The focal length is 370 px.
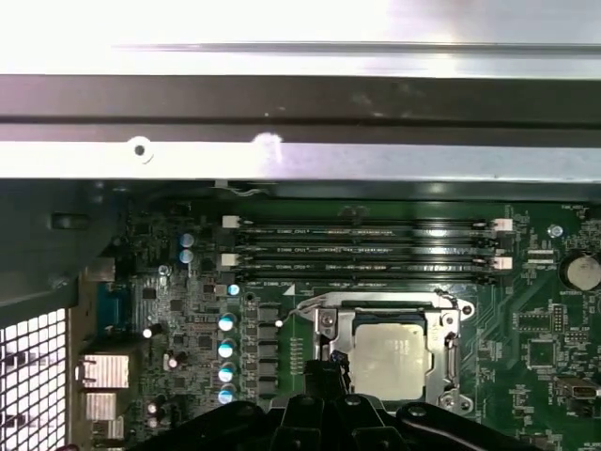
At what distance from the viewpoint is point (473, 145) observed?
67 millimetres

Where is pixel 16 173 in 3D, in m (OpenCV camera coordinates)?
(-0.052, -0.011, 0.067)

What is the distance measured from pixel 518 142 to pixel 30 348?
7.49 inches

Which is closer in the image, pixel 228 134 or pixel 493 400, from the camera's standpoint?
pixel 228 134

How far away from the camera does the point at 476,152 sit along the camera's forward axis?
6.7 cm

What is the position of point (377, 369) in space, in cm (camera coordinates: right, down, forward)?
(4.5, 7.9, 21.1)

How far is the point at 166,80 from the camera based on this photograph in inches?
2.61

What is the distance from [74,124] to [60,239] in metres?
0.088

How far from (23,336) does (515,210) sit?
10.15 inches

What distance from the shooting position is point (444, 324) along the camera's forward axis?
21.3cm

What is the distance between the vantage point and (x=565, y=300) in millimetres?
219

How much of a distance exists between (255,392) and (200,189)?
0.398ft

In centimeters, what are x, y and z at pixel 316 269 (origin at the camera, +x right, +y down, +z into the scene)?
(1.0, 2.2, 21.7)

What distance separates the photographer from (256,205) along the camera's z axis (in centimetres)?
21.8

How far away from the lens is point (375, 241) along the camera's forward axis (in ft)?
0.711

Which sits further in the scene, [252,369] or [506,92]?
[252,369]

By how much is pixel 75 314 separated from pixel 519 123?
0.204 m

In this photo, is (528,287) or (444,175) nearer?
(444,175)

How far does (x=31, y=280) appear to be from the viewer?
13.5 cm

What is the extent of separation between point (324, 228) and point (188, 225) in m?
0.080

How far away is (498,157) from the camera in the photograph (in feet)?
0.219
